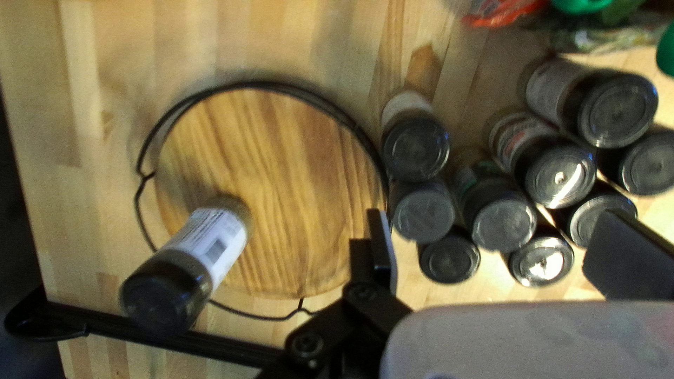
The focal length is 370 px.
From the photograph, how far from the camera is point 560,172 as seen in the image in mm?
232

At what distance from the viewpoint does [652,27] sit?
17.0 centimetres

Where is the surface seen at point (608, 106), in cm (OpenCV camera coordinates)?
(15.7, -5.2, 21.2)

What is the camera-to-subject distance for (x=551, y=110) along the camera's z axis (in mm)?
251

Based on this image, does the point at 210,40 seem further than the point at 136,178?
No

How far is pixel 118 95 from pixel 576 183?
389mm

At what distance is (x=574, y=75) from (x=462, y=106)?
0.325ft

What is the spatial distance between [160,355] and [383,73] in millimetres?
472

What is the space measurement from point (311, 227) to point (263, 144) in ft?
0.308

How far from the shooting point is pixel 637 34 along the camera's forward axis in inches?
6.93

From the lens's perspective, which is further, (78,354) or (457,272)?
(78,354)

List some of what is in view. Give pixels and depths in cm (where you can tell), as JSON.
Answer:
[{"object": "black wire rack", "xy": [260, 85]}, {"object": "round wooden board", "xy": [281, 161], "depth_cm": 33.7}]

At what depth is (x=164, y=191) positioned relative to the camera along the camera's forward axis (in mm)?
364

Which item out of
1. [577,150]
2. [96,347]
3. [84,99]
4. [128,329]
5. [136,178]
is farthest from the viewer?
[96,347]

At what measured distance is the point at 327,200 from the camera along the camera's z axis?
13.76 inches

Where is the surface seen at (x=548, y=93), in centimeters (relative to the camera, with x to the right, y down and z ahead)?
(14.8, -7.2, 25.6)

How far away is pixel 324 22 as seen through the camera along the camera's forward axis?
30.7cm

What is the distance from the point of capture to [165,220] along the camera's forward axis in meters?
0.379
